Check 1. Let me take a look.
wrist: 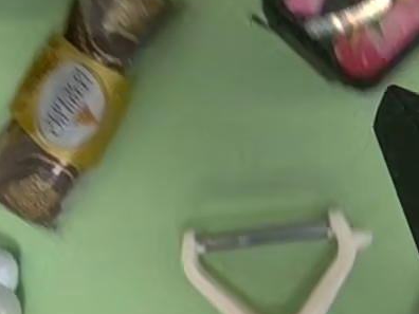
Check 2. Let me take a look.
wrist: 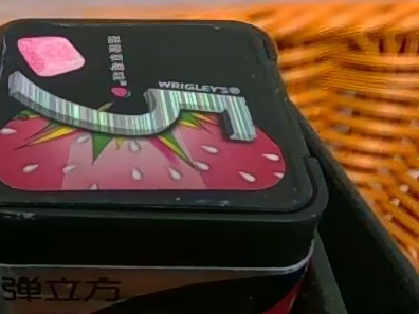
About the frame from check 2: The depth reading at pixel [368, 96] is 0.203 m.
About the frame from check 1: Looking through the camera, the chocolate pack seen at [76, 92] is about 0.263 m away.
